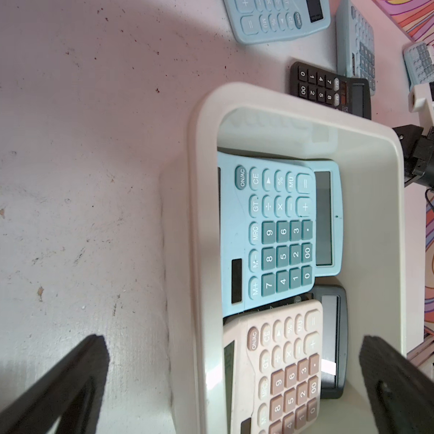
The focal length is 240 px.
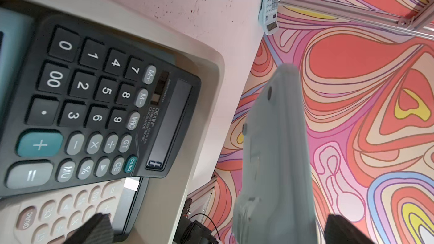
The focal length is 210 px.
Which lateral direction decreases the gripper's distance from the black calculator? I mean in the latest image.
left
